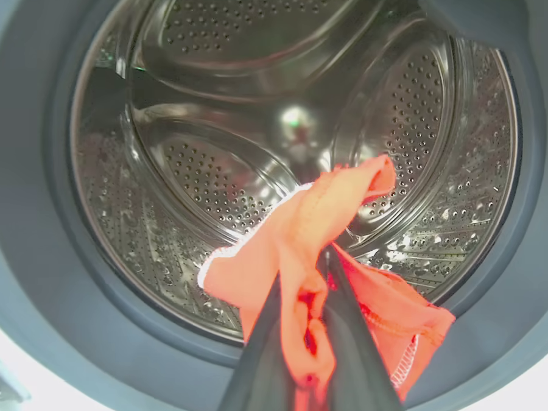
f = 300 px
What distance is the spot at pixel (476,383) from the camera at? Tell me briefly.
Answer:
About 18.7 cm from the camera.
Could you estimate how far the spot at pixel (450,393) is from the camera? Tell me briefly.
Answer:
I'd say 19.4 cm.
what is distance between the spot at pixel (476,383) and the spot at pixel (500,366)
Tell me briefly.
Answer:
They're about 2.1 cm apart.
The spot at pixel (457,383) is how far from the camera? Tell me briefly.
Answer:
The camera is 19.3 cm from the spot at pixel (457,383).
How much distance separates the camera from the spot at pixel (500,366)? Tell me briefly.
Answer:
The spot at pixel (500,366) sits about 18.1 cm away.
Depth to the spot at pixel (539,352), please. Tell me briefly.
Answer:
The camera is 16.5 cm from the spot at pixel (539,352).
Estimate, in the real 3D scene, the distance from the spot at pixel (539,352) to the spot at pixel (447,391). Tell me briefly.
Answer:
They're about 6.8 cm apart.
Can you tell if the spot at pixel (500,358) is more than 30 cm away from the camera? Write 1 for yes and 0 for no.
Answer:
0
